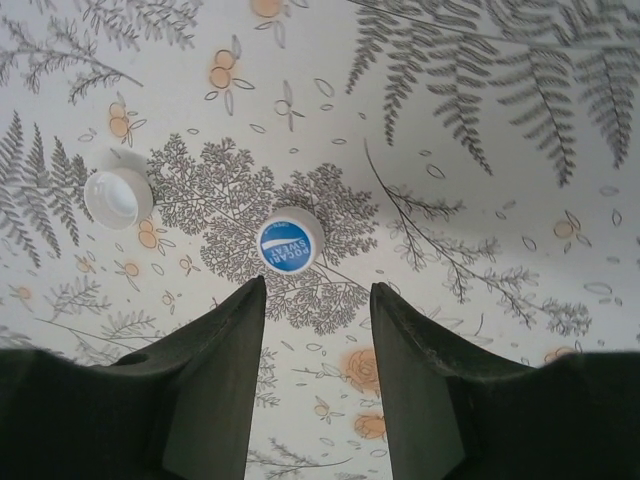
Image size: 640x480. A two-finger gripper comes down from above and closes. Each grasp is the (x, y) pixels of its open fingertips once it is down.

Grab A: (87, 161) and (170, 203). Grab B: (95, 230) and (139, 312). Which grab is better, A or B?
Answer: A

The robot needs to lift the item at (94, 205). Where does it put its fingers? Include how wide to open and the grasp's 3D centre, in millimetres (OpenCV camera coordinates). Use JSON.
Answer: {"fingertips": [[102, 147], [147, 242]], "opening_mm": 53, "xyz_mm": [-102, -22, 204]}

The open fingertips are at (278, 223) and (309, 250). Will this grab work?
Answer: No

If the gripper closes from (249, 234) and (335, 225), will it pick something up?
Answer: Yes

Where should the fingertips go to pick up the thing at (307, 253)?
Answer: [[253, 202], [333, 271]]

